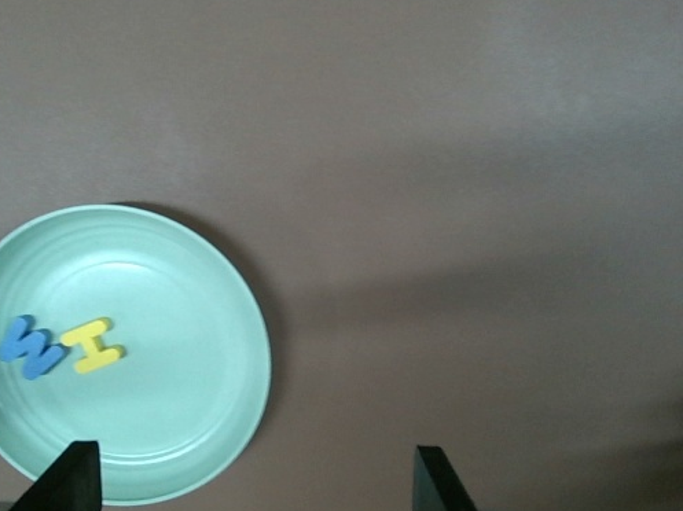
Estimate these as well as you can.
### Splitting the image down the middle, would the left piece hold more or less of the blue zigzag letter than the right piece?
More

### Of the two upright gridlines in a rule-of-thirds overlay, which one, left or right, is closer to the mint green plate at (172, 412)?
Left

